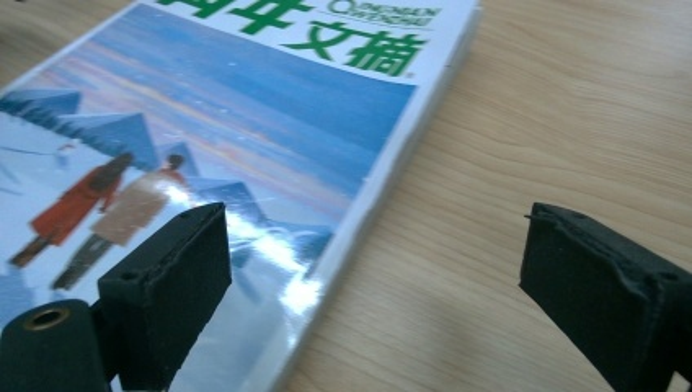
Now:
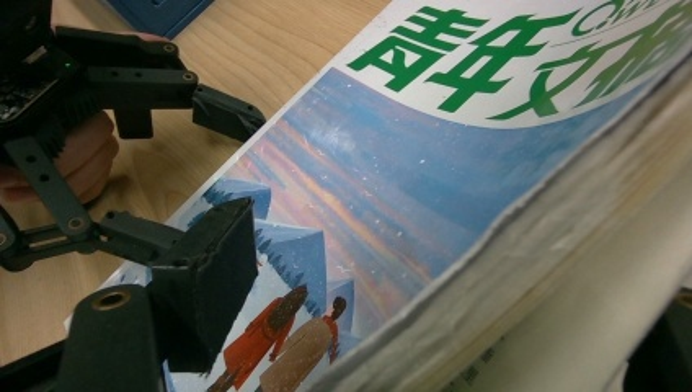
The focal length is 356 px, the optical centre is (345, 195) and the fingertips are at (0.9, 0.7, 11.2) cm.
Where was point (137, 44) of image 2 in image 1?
out of view
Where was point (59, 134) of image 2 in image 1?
out of view
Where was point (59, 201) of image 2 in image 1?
out of view
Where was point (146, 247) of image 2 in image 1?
out of view
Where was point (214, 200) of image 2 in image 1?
[9, 108]
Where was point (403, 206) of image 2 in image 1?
[222, 92]
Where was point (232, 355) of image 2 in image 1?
[44, 222]
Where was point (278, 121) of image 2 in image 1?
[85, 42]
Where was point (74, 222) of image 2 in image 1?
out of view
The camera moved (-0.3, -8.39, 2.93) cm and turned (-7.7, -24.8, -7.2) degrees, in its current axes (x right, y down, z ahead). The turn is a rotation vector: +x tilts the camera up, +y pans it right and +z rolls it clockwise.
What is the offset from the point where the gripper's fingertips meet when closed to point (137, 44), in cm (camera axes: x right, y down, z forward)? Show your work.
In image 1: out of view, so can't triangulate
Estimated depth ≈ 18.5 cm
Right of the camera = (x - centre x) * depth / focal length = (137 - 345) * 18.5 / 356 = -10.8 cm
Down from the camera = (y - centre y) * depth / focal length = (44 - 195) * 18.5 / 356 = -7.8 cm
Offset = (right, down, depth) - fingertips = (-10.8, -7.8, 18.5) - (0.9, 0.7, 11.2) = (-11.7, -8.5, 7.3) cm
Between the fingers? no
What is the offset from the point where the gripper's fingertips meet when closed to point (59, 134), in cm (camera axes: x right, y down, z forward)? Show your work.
In image 1: out of view, so can't triangulate
Estimated depth ≈ 15.6 cm
Right of the camera ≈ -12.7 cm
Down from the camera ≈ -2.7 cm
Offset = (right, down, depth) - fingertips = (-12.7, -2.7, 15.6) - (0.9, 0.7, 11.2) = (-13.6, -3.4, 4.4) cm
Between the fingers? no
